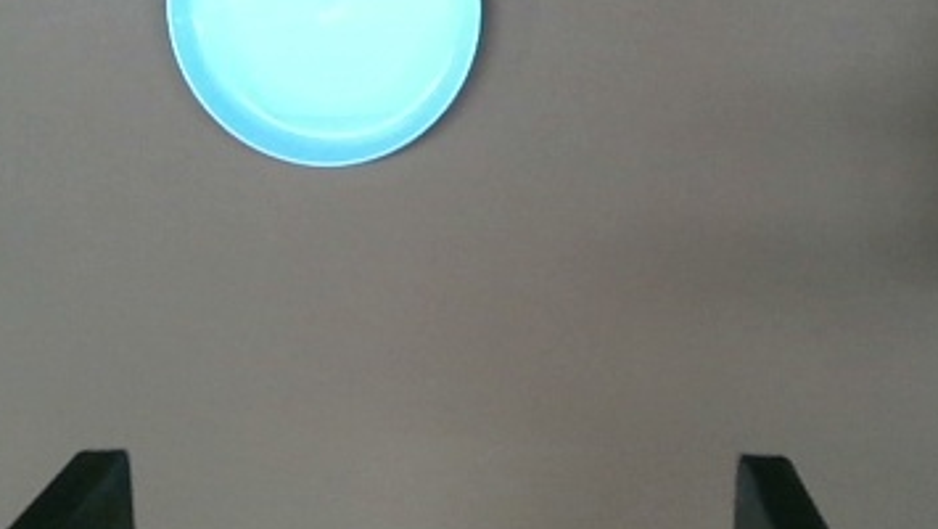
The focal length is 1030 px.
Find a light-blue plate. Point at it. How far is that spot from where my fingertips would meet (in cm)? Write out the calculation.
Where the fingertips would meet: at (432, 512), depth ≈ 16.4 cm
Light-blue plate: at (326, 3), depth ≈ 60.5 cm
Ahead = object depth - fingertip depth = 60.5 - 16.4 = 44.1 cm
Right of the fingertips ≈ -9.1 cm
Down from the fingertips ≈ -13.4 cm
Total distance = √(ahead² + right² + down²) = √(44.1² + (-9.1)² + (-13.4)²) = 47.0 cm
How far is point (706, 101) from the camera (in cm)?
60.8
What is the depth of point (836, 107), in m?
0.60
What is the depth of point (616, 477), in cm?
64.6
